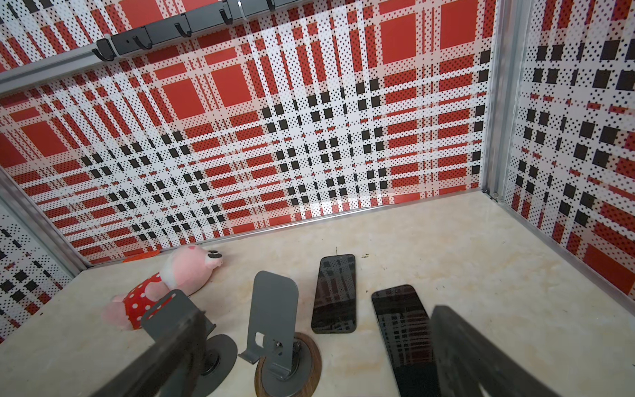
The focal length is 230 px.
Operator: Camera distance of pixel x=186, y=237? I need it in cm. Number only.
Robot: 71.4
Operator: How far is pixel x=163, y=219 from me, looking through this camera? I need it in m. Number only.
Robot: 0.681
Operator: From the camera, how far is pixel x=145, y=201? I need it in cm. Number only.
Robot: 65.1
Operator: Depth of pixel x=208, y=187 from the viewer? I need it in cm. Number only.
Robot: 63.4
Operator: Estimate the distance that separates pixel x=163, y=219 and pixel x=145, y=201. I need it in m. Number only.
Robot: 0.066
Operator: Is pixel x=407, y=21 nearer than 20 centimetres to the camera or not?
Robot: no
